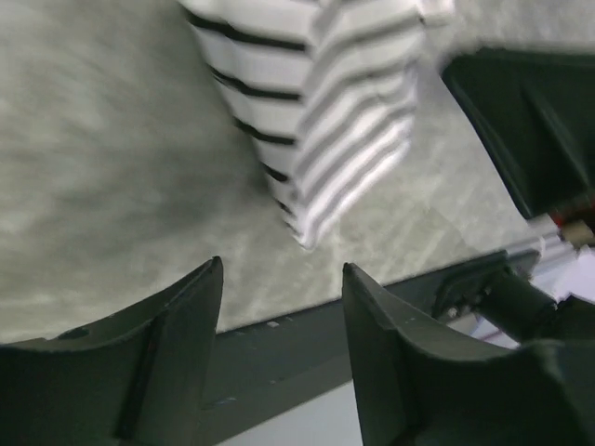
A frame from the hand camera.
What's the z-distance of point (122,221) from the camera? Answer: 163 millimetres
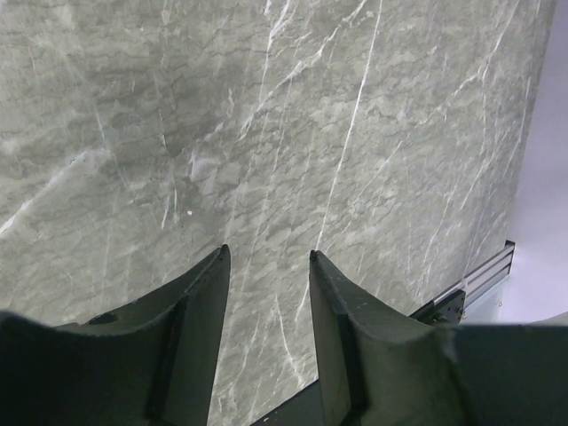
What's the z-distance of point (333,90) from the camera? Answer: 303 millimetres
